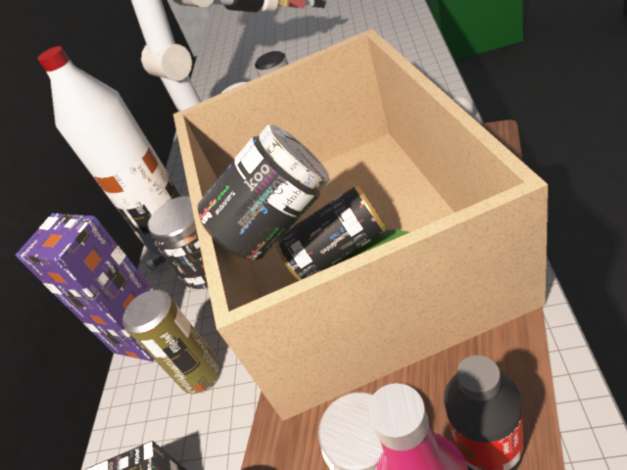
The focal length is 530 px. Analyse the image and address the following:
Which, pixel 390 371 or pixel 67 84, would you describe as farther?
pixel 67 84

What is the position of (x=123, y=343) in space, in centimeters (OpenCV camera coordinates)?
(-23.1, 13.2, 64.4)

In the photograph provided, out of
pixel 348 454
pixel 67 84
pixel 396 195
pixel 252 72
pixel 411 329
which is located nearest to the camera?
pixel 348 454

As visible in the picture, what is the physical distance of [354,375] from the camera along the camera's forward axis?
538mm

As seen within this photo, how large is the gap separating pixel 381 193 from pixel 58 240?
16.46 inches

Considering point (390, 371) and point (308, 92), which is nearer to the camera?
point (390, 371)

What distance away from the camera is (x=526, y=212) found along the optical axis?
18.04 inches

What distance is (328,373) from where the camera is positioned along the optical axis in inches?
20.58

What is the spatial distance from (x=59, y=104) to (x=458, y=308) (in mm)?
520

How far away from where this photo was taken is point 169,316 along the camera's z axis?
1.739 feet

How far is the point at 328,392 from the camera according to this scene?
0.54 metres

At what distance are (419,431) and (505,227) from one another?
0.796 ft

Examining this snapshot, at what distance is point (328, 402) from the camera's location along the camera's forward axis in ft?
1.81

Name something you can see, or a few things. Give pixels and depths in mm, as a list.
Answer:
- jar (262, 194): 497 mm
- bottle (109, 143): 668 mm
- box (87, 276): 561 mm

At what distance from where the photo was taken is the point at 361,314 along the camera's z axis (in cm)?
48.0

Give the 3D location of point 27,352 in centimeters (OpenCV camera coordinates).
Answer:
(-38.1, 15.6, 70.4)

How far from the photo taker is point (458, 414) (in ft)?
1.33

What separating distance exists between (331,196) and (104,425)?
0.42m
